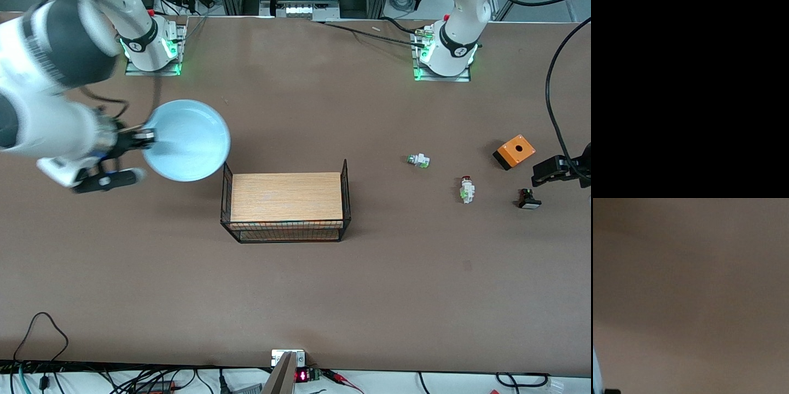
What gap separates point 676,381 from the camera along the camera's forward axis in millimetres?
607

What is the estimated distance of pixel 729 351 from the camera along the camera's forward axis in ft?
1.885

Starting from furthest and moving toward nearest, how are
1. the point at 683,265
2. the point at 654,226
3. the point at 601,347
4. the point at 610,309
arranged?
1. the point at 601,347
2. the point at 610,309
3. the point at 683,265
4. the point at 654,226

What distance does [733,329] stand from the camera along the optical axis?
21.79 inches

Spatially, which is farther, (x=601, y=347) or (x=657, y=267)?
(x=601, y=347)

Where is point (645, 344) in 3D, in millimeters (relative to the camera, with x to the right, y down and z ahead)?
(-75, 79, 565)

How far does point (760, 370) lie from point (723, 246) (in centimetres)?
22.9

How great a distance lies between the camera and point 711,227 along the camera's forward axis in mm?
470

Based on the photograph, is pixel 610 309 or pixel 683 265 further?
pixel 610 309

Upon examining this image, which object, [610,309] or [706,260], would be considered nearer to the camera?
[706,260]

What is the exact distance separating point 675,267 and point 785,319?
18.2cm

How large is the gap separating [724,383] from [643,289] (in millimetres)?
223

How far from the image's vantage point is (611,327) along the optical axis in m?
0.547

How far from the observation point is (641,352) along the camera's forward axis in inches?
22.59

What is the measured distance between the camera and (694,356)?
57.9cm

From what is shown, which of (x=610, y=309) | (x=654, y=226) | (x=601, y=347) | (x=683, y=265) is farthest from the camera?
(x=601, y=347)

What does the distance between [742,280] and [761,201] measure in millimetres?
113

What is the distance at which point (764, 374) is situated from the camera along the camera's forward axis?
23.59 inches

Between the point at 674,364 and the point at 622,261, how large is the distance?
202mm

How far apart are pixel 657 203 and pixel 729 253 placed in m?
0.120

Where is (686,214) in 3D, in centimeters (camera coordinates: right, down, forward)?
(-0.7, -10.7, 45.9)

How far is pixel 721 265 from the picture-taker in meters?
0.498

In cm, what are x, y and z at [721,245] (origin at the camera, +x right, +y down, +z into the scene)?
(3.9, -6.8, 48.3)
